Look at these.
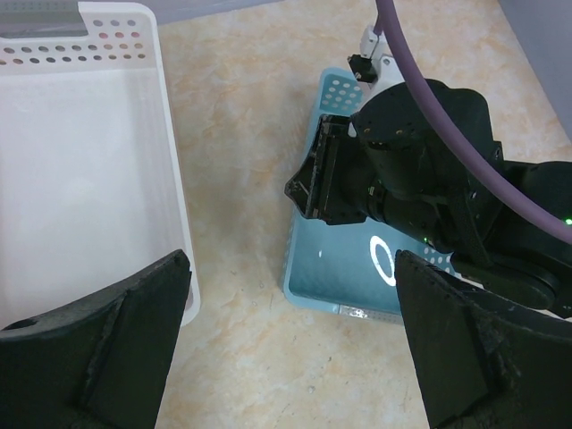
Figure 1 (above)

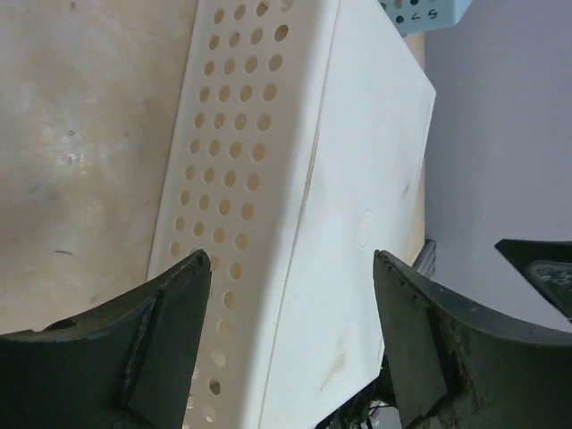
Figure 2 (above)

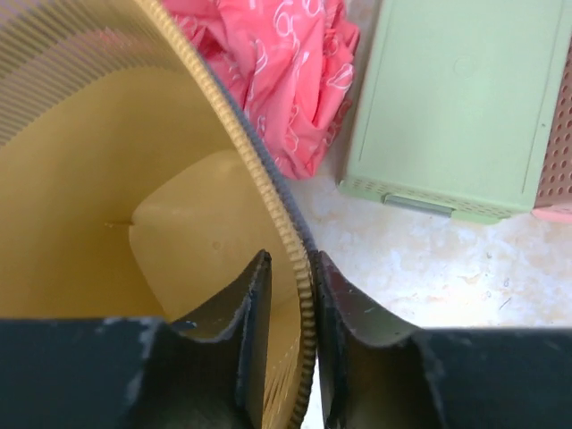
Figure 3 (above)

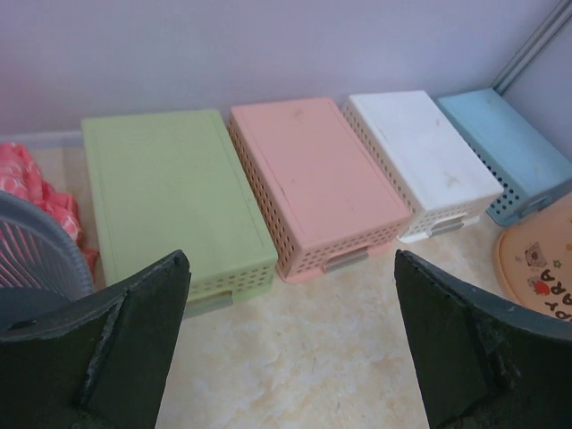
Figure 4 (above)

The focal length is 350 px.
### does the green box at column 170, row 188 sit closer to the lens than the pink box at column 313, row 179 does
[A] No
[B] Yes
B

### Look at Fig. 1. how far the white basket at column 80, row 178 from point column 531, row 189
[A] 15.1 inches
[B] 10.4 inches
A

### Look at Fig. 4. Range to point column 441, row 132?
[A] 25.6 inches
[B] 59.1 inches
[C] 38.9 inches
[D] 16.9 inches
A

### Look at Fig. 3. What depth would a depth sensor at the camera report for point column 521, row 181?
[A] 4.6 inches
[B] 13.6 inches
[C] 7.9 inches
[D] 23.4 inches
B

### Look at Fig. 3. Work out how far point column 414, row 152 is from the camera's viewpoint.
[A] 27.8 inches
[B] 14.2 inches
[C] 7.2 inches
B

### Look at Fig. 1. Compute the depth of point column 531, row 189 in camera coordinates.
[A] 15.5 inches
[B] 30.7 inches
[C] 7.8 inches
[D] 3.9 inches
C

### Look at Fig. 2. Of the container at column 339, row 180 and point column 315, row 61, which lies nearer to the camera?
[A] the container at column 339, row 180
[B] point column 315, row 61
B

